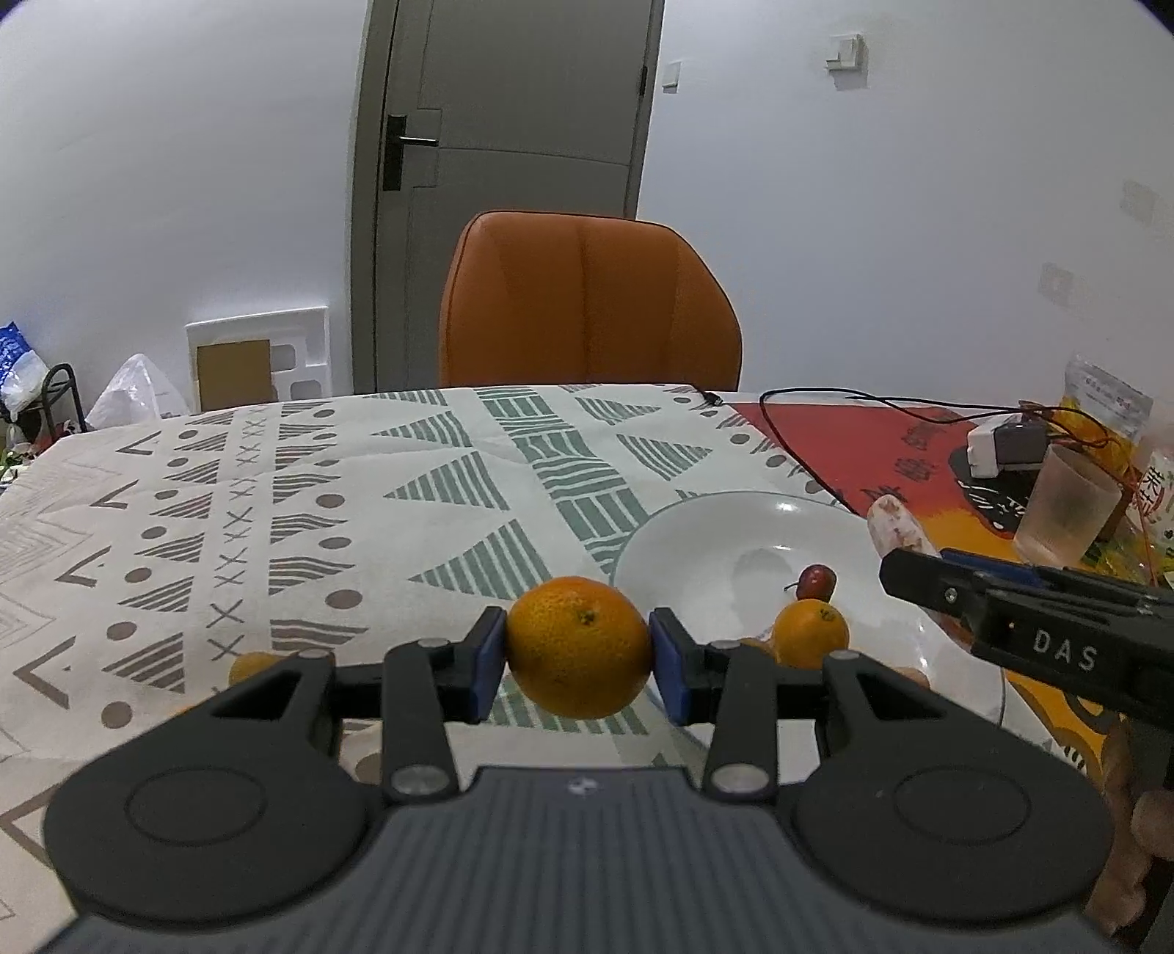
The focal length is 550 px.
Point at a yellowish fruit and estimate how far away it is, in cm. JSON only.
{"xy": [577, 641], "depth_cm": 12.9}
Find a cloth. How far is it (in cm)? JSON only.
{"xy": [356, 528], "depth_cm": 30.0}
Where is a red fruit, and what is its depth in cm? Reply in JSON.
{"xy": [817, 581], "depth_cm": 27.1}
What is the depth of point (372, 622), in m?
0.24
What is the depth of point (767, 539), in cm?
30.9
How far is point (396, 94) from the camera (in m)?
1.17
